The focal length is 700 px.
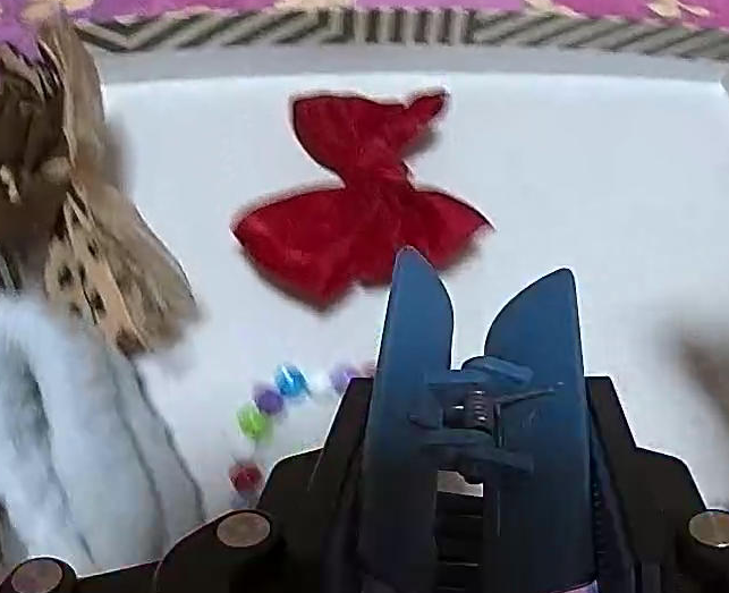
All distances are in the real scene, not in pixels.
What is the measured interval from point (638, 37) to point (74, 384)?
28.7 cm

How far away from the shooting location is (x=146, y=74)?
0.298 metres

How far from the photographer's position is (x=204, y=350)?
0.775ft

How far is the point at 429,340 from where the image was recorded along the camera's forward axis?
123 mm

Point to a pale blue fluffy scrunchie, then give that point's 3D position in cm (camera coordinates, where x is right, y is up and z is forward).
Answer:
(65, 456), at (-7.9, -4.3, 16.8)

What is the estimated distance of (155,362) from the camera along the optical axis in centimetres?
23.3

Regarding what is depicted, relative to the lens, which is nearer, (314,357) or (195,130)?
(314,357)

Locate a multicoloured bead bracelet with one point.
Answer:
(276,399)

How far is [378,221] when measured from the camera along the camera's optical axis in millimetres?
243

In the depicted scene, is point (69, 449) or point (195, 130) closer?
point (69, 449)

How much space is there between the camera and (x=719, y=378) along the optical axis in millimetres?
237

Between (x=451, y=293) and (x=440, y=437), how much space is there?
0.147 m

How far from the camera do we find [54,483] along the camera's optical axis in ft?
0.554

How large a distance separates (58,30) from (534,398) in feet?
0.674

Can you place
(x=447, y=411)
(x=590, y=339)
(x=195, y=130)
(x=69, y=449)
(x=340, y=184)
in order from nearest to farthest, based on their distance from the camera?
(x=447, y=411), (x=69, y=449), (x=590, y=339), (x=340, y=184), (x=195, y=130)

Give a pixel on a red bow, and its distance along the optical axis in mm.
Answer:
(363, 201), 247 mm

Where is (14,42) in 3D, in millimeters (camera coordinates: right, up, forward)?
(-195, 128, 326)

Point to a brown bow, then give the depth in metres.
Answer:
(28, 183), 0.213 metres

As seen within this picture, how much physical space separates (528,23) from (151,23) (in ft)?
0.559

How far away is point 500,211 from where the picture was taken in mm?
274

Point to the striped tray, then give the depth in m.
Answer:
(437, 30), 0.294 m

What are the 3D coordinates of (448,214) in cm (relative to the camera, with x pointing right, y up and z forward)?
(2.9, 2.8, 24.1)
